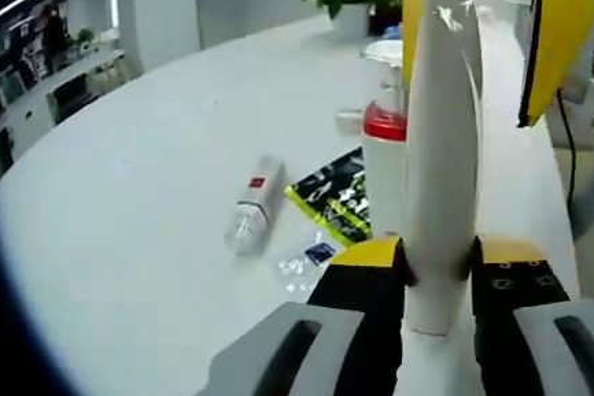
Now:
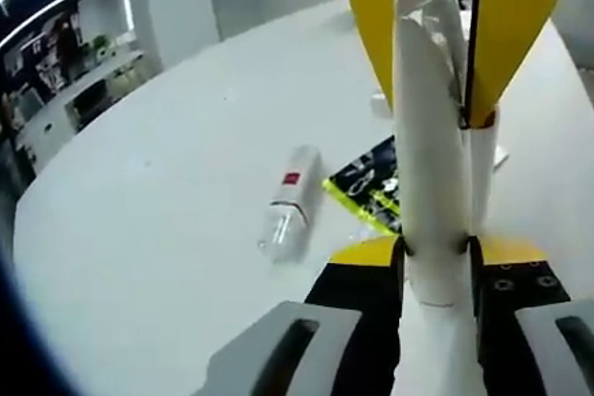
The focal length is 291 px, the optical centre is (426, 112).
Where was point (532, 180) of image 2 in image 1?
[479, 197]
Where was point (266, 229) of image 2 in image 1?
[231, 225]
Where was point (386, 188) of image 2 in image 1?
[341, 197]
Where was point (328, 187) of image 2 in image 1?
[289, 193]
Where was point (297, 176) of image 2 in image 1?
[262, 180]
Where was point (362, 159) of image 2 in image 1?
[323, 171]
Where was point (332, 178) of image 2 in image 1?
[294, 186]
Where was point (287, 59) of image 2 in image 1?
[263, 74]
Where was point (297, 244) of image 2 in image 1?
[258, 240]
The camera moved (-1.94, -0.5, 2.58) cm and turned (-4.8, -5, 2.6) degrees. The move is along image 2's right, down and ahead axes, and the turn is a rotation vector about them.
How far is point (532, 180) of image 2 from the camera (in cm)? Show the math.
Match in image 1: (479, 197)
Lens distortion: too large to triangulate
Depth by eye ≈ 26.5 cm
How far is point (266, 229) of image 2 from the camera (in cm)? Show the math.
Match in image 1: (231, 225)
Lens distortion: too large to triangulate
Depth by eye ≈ 18.8 cm
